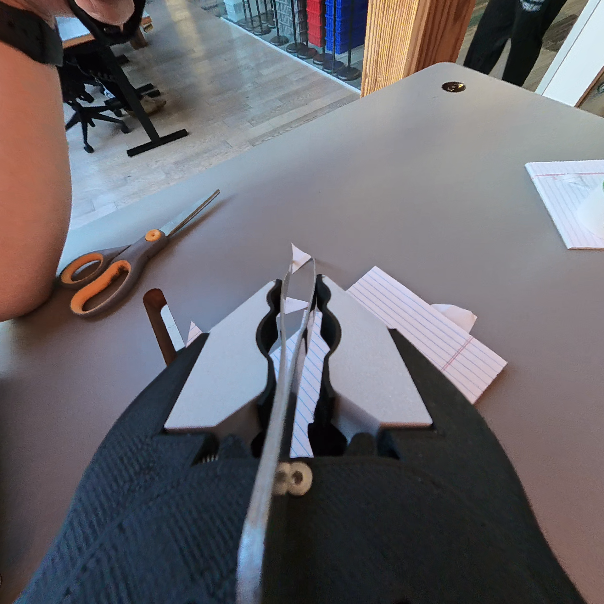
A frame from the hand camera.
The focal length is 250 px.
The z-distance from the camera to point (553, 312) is 21cm.
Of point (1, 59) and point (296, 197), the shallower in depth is point (1, 59).
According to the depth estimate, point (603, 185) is 23cm from the camera.
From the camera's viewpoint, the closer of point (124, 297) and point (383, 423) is point (383, 423).
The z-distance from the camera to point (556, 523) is 15cm.
